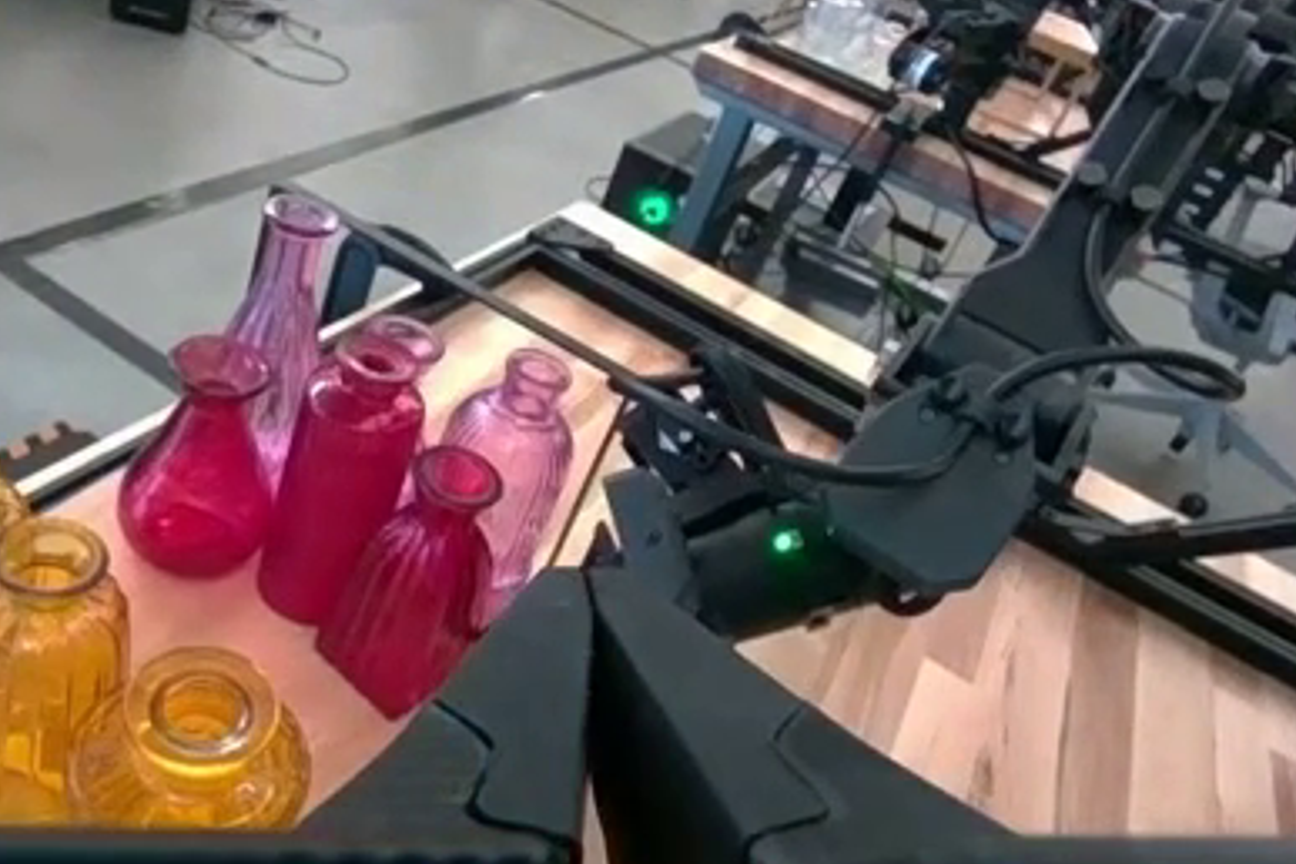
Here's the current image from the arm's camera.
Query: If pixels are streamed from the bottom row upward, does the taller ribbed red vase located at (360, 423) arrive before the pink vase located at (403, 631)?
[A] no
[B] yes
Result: [A] no
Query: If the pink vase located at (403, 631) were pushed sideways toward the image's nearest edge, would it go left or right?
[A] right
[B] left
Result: [B] left
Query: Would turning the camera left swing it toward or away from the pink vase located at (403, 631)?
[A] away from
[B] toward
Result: [B] toward
